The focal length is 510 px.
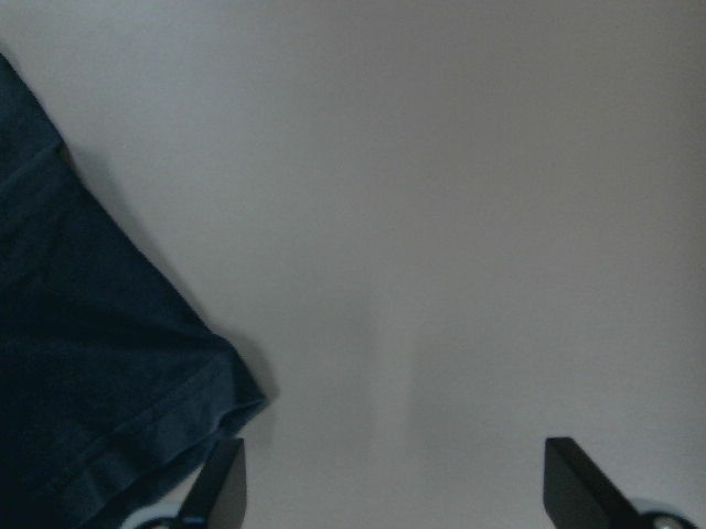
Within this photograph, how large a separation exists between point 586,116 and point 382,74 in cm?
10.3

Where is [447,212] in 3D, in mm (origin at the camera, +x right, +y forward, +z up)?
(46, 253, 25)

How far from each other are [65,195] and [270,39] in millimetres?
137

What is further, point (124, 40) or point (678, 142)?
point (124, 40)

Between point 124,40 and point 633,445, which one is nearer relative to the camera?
point 633,445

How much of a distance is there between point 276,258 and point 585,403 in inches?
6.53

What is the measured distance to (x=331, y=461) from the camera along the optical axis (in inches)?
9.80

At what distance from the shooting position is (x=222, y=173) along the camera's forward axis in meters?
0.258

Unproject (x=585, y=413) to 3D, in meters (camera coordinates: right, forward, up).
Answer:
(0.111, 0.245, -0.073)

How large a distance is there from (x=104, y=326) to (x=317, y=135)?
14.5 centimetres

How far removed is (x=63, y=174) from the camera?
10.59 inches

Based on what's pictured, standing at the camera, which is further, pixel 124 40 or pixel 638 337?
pixel 124 40

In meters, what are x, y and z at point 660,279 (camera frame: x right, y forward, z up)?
(0.149, 0.249, -0.008)

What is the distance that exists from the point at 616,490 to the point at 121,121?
0.268 meters

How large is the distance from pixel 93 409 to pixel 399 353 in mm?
153

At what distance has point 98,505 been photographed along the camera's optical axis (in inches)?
9.51

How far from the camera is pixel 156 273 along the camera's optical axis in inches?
10.37

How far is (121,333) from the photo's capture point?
256 mm

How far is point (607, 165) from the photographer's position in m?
0.251

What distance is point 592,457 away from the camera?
0.792 ft

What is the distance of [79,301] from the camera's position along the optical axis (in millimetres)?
262
